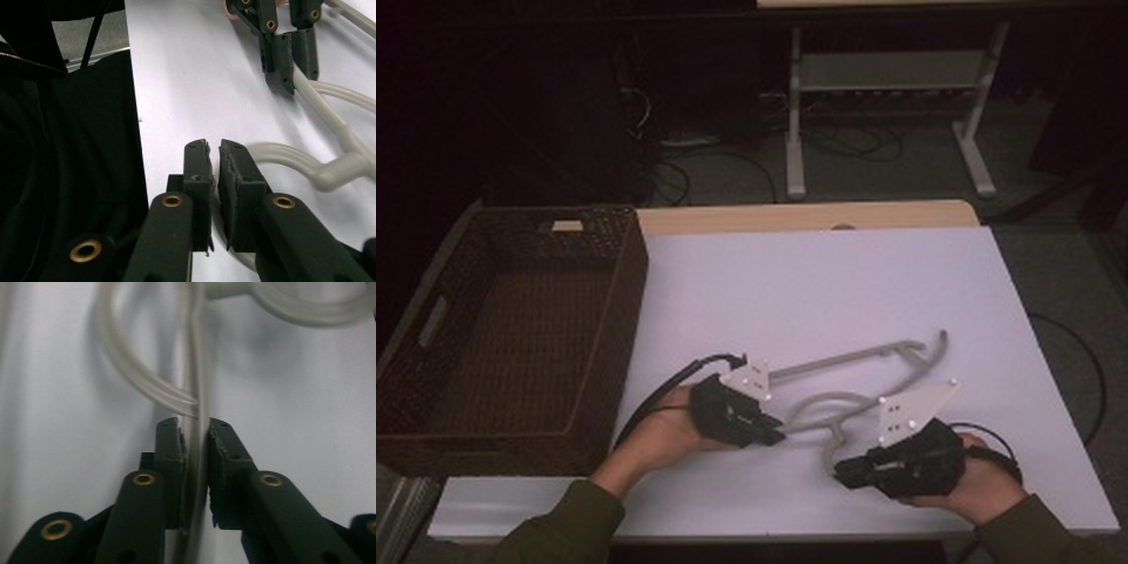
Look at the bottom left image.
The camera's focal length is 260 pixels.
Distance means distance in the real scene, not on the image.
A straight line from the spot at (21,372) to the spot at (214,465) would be 11.0 cm long.
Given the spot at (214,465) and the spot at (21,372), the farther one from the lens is the spot at (21,372).
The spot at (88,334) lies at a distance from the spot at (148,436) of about 7.0 cm.
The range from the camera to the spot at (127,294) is 15.2 cm.
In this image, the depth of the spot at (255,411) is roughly 13.8 cm.
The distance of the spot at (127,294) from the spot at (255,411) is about 10.3 cm.
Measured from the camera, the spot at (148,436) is 12.3 cm away.
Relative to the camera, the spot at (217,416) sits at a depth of 13.3 cm.
